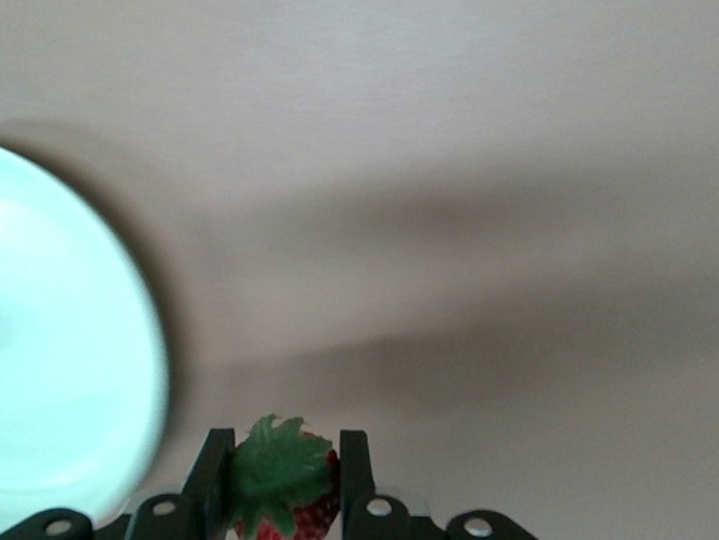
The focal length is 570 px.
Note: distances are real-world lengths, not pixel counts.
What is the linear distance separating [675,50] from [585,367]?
12.6 cm

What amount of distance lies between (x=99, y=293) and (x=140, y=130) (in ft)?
0.249

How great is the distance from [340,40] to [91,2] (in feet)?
0.344

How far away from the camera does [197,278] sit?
0.817ft

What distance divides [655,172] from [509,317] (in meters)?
0.078

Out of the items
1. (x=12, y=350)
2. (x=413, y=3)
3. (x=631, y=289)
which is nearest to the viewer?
(x=413, y=3)

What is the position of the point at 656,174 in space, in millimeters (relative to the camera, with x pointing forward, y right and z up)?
(222, 112, 37)

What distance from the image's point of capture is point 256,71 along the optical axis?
0.224 m

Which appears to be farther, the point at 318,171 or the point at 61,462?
the point at 61,462

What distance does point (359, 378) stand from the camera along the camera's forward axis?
255mm

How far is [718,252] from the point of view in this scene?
0.747 feet

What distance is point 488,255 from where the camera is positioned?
9.28 inches

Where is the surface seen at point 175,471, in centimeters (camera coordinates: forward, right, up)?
(27.6, -9.0, -9.8)

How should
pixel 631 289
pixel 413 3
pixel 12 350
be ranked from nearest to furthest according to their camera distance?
1. pixel 413 3
2. pixel 631 289
3. pixel 12 350

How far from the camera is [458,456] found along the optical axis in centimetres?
26.0

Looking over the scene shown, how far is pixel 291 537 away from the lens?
13.6 cm

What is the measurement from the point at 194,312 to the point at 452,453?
0.430 ft

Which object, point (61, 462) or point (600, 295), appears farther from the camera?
point (61, 462)

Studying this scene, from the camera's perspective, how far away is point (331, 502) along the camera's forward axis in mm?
142

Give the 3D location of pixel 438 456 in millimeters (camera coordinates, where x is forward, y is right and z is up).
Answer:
(261, 35, -83)

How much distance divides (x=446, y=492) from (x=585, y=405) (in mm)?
73

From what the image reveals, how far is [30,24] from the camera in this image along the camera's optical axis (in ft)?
0.744
